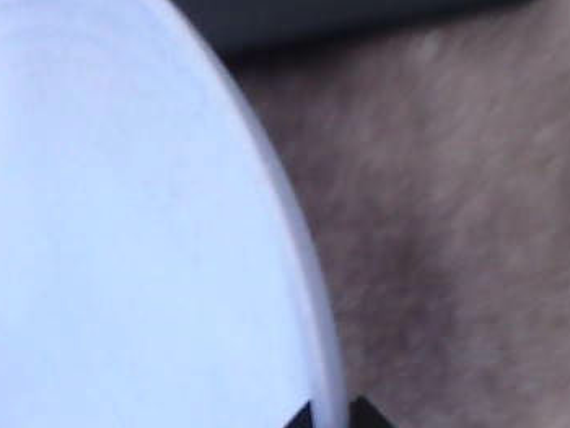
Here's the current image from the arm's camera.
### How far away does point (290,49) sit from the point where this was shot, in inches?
approximately 8.3 inches

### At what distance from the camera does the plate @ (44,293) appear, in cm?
approximately 18.3 centimetres

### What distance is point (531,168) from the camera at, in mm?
approximately 170 millimetres

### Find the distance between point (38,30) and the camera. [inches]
approximately 6.4 inches

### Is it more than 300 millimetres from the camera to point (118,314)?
no

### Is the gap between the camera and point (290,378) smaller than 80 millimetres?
no

